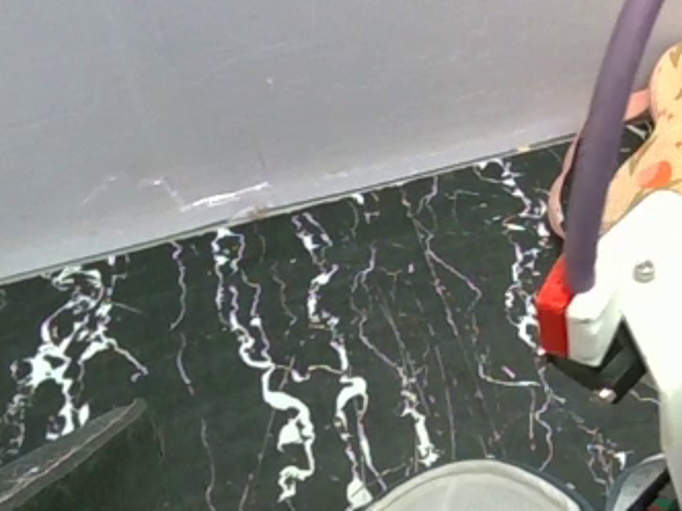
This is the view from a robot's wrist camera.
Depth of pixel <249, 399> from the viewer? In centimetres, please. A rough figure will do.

57

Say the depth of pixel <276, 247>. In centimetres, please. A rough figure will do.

66

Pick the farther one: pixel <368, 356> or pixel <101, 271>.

pixel <101, 271>

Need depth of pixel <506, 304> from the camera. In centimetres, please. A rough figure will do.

59

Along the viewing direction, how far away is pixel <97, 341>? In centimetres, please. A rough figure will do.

63

